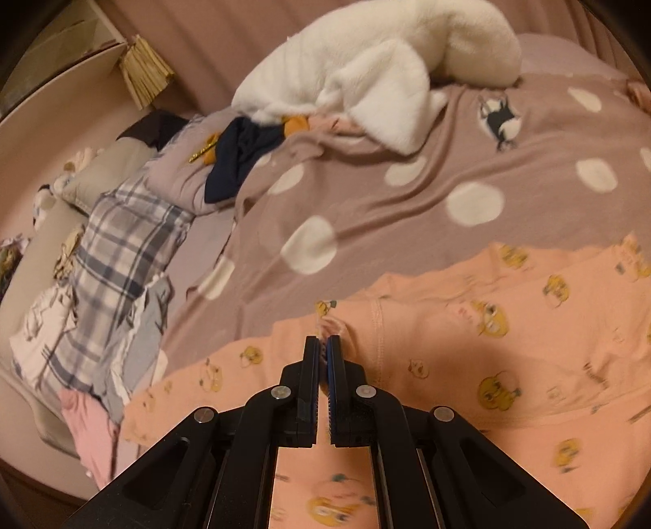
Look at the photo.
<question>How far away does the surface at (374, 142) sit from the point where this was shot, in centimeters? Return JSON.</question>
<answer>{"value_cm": 32.6}</answer>
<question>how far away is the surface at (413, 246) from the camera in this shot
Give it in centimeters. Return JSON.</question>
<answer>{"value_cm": 23.8}</answer>
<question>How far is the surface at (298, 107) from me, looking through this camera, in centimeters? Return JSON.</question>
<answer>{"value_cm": 36.7}</answer>
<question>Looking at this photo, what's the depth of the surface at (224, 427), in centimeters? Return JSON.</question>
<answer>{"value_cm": 6.0}</answer>
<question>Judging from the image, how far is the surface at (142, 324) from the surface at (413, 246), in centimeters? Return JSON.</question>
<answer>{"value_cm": 50.7}</answer>
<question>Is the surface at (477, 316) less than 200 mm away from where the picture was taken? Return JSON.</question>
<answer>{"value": true}</answer>
